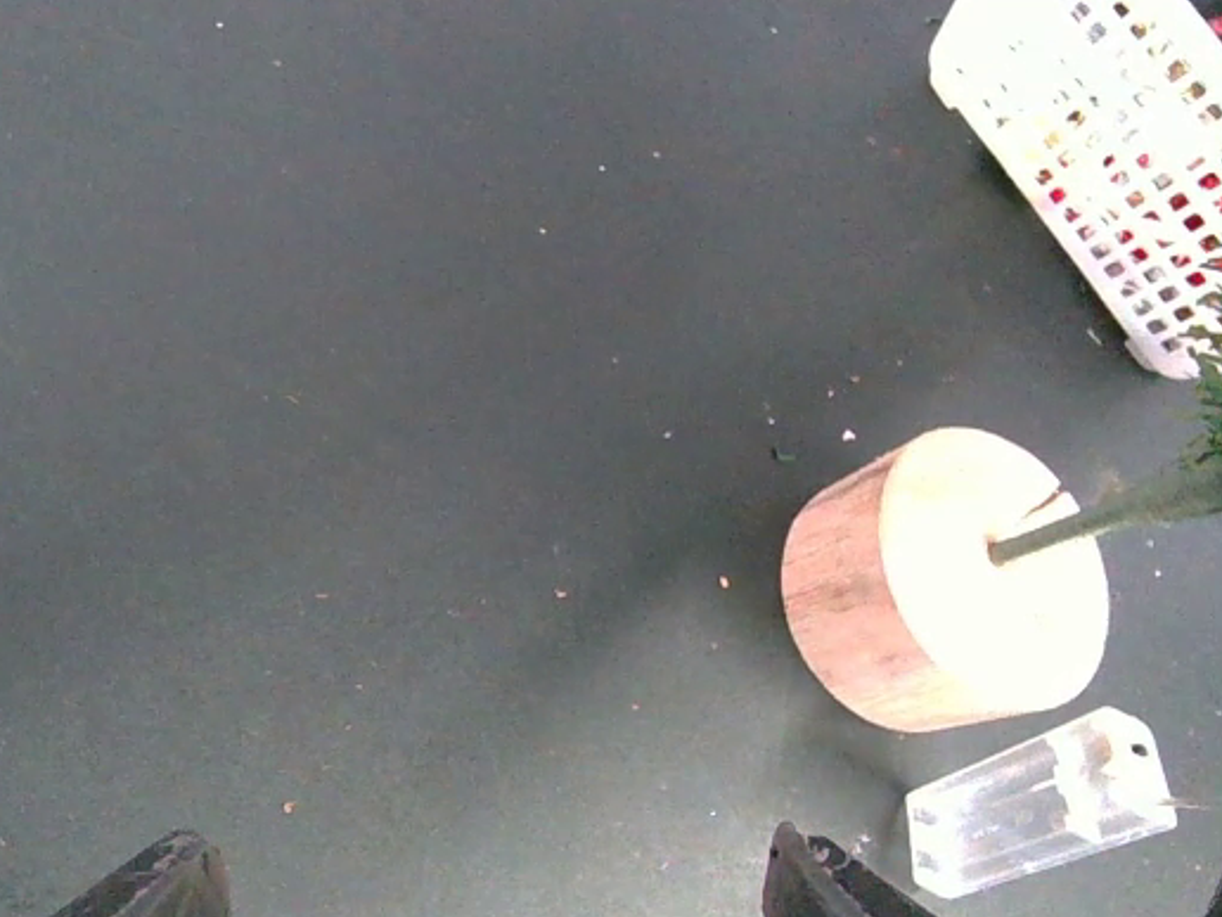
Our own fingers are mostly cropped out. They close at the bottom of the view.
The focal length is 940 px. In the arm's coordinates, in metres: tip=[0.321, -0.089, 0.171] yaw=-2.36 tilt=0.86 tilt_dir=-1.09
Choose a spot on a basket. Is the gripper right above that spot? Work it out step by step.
Basket: pixel (1102, 95)
Going straight down, the gripper lands at: (302, 901)
Offset right in the picture ≈ 0.288 m
Offset up in the picture ≈ 0.312 m
Picture right, in the arm's axes = (cos(yaw), sin(yaw)) = (cos(-2.36), sin(-2.36)) = (-0.710, -0.704)
Picture up, in the arm's axes = (-sin(yaw), cos(yaw)) = (0.704, -0.710)
Move = offset right * picture right + offset up * picture up = 0.288 * (-0.710, -0.704) + 0.312 * (0.704, -0.710) = (0.015, -0.424) m
New position = tip + move = (0.321, -0.089) + (0.015, -0.424) = (0.336, -0.513) m
Length of the move = sqrt(0.015^2 + (-0.424)^2) = 0.424 m
Lined up (within 0.02 m)? 0.424 >= 0.02, so no
